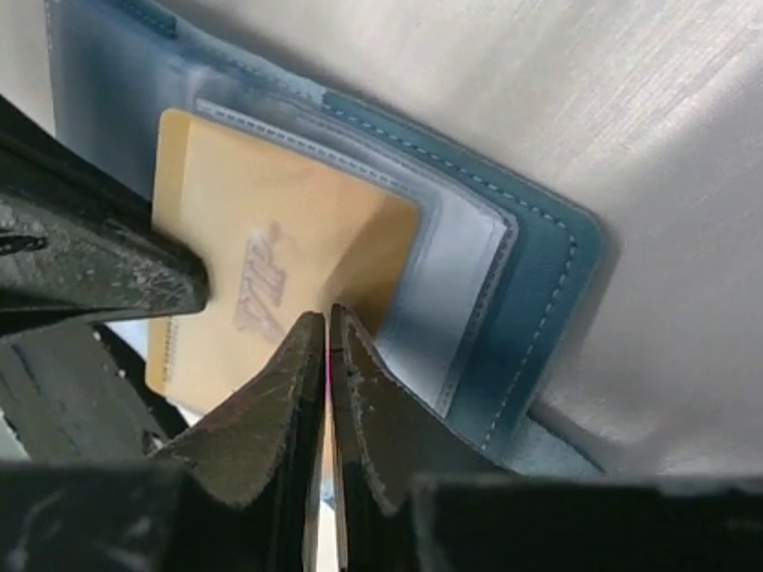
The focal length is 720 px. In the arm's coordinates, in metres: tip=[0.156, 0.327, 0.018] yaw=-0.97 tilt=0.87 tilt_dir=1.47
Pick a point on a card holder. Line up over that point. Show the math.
Card holder: at (534, 297)
Spot straight below the gripper: (358, 311)
Gap right in the image ~ 0.041 m
Gap up in the image ~ 0.019 m
Image right, in the arm's axes = (cos(yaw), sin(yaw)) = (cos(-0.97), sin(-0.97)) = (0.565, -0.825)
Image up, in the arm's axes = (-sin(yaw), cos(yaw)) = (0.825, 0.565)
Move = gap right * image right + gap up * image up = 0.041 * (0.565, -0.825) + 0.019 * (0.825, 0.565) = (0.039, -0.023) m
Goal = tip + move = (0.156, 0.327) + (0.039, -0.023) = (0.195, 0.304) m
Length of the move = sqrt(0.039**2 + (-0.023)**2) = 0.045 m
Already lined up (within 0.02 m)? 0.045 >= 0.02, so no
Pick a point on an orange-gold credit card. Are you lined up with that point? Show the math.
Orange-gold credit card: at (296, 236)
Spot straight below the gripper: (358, 311)
Gap right in the image ~ -0.006 m
Gap up in the image ~ 0.019 m
Image right, in the arm's axes = (cos(yaw), sin(yaw)) = (cos(-0.97), sin(-0.97)) = (0.565, -0.825)
Image up, in the arm's axes = (-sin(yaw), cos(yaw)) = (0.825, 0.565)
Move = gap right * image right + gap up * image up = -0.006 * (0.565, -0.825) + 0.019 * (0.825, 0.565) = (0.012, 0.016) m
Goal = tip + move = (0.156, 0.327) + (0.012, 0.016) = (0.168, 0.343) m
Length of the move = sqrt(0.012**2 + 0.016**2) = 0.02000 m
Lined up (within 0.02 m)? 0.02000 >= 0.02, so no
